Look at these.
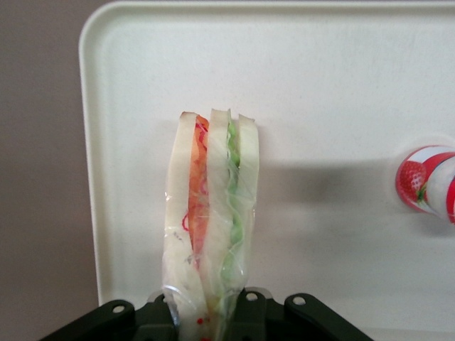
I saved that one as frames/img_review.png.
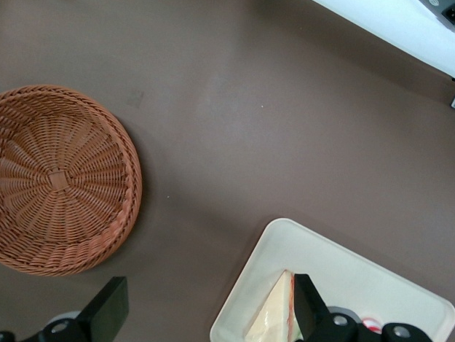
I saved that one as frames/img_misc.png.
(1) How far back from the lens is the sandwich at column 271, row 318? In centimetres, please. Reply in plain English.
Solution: The depth is 49.4 centimetres.
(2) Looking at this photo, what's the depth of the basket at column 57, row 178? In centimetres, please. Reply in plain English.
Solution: 47.5 centimetres.
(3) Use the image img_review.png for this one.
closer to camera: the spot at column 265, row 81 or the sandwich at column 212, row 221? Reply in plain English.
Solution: The nearer one is the sandwich at column 212, row 221.
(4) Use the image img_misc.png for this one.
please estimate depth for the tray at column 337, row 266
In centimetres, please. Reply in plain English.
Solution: 48.8 centimetres.
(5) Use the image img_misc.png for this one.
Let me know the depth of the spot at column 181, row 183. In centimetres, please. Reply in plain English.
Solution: 48.7 centimetres.
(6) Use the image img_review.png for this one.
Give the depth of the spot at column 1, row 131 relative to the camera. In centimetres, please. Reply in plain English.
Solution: The depth is 21.7 centimetres.
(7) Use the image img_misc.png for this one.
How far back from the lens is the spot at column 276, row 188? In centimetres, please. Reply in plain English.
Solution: Roughly 48.6 centimetres.
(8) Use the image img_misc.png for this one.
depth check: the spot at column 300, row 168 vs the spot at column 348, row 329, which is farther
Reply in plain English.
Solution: The spot at column 300, row 168 is the more distant one.
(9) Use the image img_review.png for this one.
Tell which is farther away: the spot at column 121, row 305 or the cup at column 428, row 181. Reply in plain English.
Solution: That would be the cup at column 428, row 181.
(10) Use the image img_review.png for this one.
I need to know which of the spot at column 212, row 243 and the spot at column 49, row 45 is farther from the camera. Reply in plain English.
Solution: The spot at column 49, row 45 is further.
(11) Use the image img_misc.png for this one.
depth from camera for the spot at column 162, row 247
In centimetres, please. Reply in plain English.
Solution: The spot at column 162, row 247 sits about 49.2 centimetres away.
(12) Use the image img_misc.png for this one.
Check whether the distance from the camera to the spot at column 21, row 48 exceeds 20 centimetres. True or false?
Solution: True
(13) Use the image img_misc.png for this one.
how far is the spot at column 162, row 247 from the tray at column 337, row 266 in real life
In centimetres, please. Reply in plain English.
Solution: Just about 31.0 centimetres.
